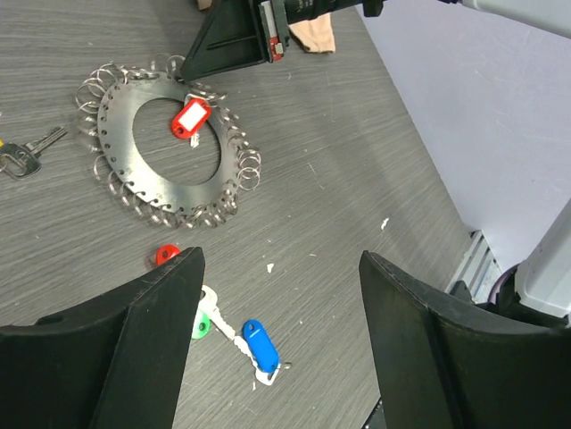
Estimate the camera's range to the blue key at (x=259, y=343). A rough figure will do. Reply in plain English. The range from the camera to the blue key at (x=259, y=343) is 30 cm.
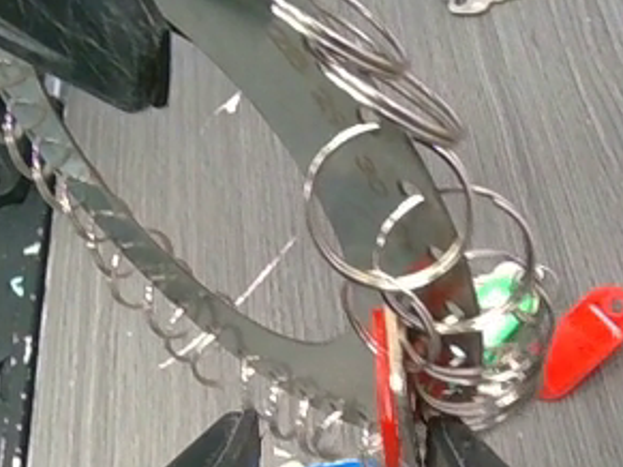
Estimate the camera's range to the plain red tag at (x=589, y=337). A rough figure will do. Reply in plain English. The range from the camera to the plain red tag at (x=589, y=337) is 29 cm.
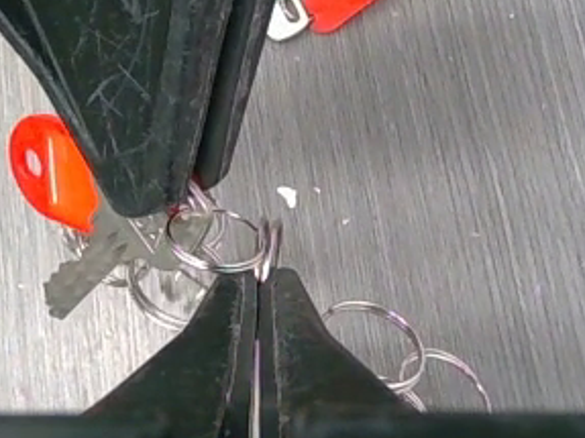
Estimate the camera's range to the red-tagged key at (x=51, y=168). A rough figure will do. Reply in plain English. The range from the camera to the red-tagged key at (x=51, y=168) is 15 cm.
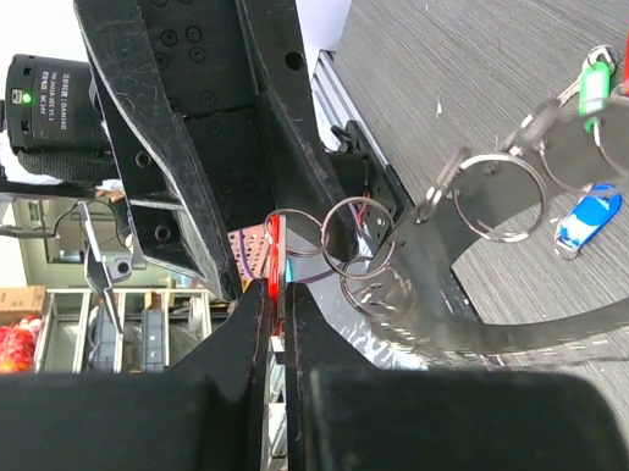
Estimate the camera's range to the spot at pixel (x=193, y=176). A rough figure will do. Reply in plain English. The range from the camera to the spot at pixel (x=193, y=176) is 14 cm.
